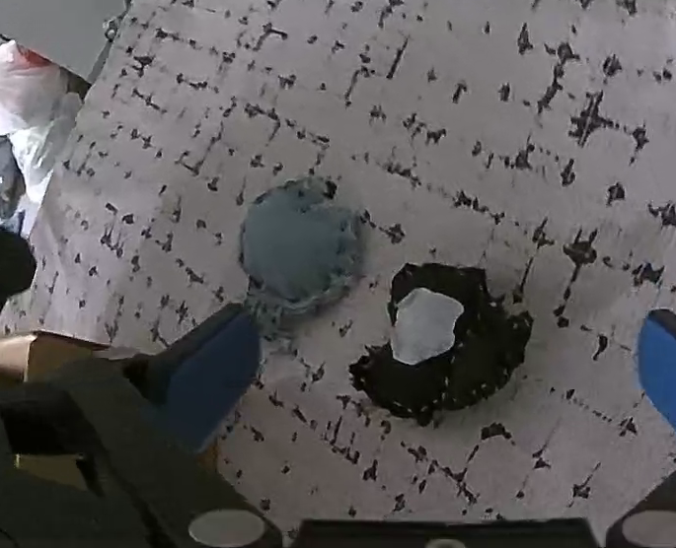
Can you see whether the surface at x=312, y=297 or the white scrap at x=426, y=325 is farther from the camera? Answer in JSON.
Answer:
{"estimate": "surface at x=312, y=297"}
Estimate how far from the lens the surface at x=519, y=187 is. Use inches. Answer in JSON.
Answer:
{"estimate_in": 9.7}
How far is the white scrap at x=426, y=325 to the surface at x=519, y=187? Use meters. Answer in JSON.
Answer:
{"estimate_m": 0.057}
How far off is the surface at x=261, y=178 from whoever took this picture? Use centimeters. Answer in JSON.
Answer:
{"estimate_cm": 34.0}
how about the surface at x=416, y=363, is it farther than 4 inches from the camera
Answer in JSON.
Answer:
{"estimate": true}
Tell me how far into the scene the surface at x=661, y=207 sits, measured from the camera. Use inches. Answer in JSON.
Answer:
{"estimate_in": 8.2}
